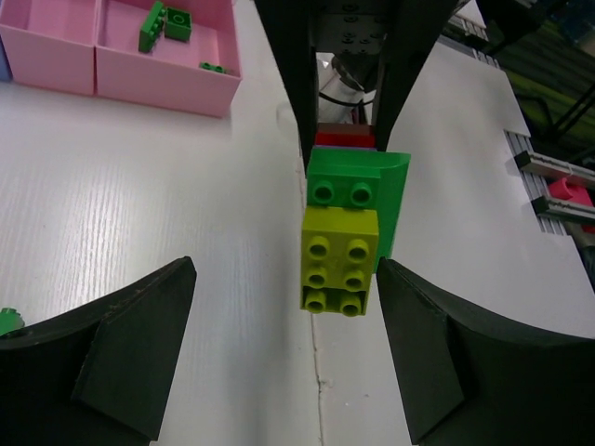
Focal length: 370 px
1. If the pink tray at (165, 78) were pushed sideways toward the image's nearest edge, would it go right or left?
left
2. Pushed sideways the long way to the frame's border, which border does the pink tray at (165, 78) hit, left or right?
right
